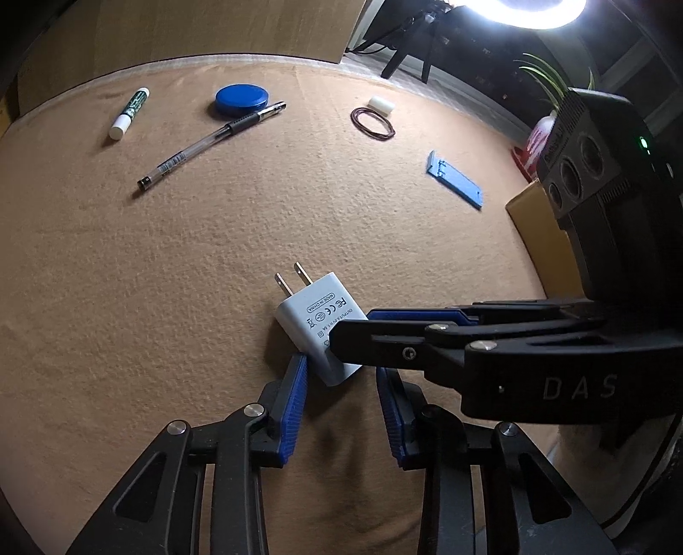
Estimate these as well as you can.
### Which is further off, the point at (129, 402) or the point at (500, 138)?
The point at (500, 138).

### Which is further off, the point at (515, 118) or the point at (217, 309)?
The point at (515, 118).

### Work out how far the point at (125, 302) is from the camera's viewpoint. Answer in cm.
~10.6 cm.

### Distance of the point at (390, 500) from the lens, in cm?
~11.9 cm.

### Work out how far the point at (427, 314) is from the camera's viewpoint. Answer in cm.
~12.4 cm.

